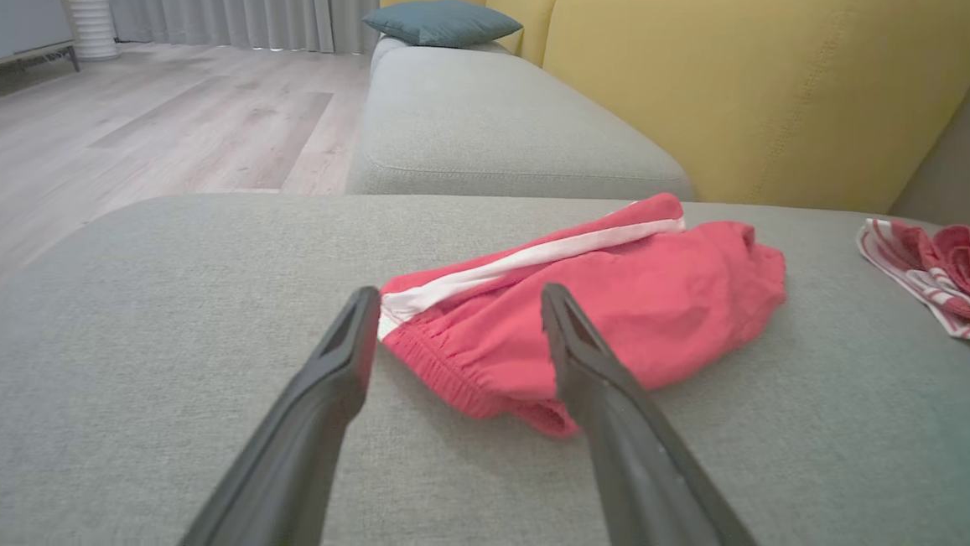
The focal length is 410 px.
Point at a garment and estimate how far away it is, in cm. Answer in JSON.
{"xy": [658, 303], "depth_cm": 22.1}
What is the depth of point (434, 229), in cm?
35.4
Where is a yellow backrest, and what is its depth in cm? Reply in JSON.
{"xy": [759, 69], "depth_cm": 58.7}
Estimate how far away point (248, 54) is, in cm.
297.0
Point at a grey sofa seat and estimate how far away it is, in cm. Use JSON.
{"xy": [492, 126], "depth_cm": 67.4}
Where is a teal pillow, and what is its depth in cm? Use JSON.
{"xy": [441, 22], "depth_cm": 149.2}
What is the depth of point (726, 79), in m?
0.646
